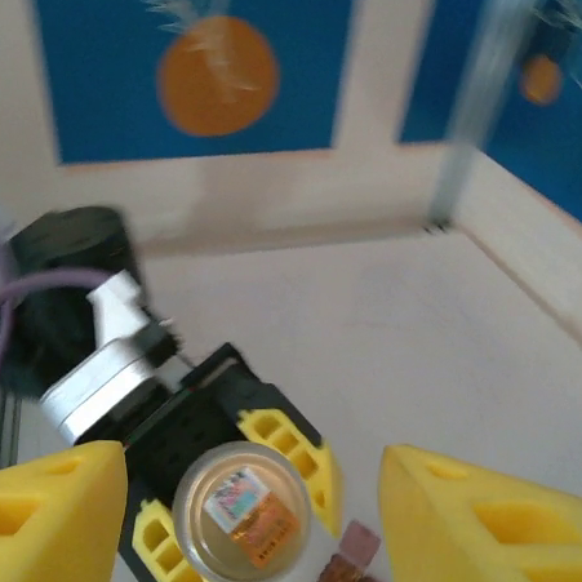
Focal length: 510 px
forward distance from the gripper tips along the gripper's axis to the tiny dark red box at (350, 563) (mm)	201
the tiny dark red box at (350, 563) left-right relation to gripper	right
